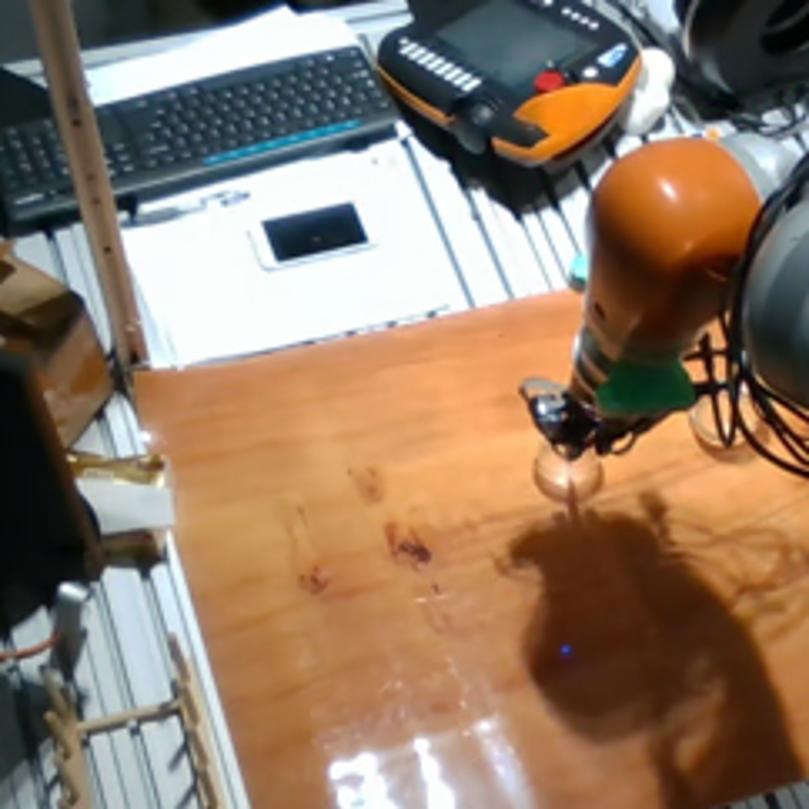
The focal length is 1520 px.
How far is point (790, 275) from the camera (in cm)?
91.6
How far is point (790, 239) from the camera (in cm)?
92.9
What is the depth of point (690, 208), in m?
1.018
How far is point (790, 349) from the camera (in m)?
0.919
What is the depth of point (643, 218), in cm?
102.3
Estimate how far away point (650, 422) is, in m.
1.386
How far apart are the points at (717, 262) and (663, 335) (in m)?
0.101
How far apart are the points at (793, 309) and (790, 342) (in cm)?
2.0
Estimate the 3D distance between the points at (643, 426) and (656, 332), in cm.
27.2
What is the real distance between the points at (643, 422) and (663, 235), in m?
0.380
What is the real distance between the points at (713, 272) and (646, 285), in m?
0.047
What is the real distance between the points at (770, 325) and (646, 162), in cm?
17.6
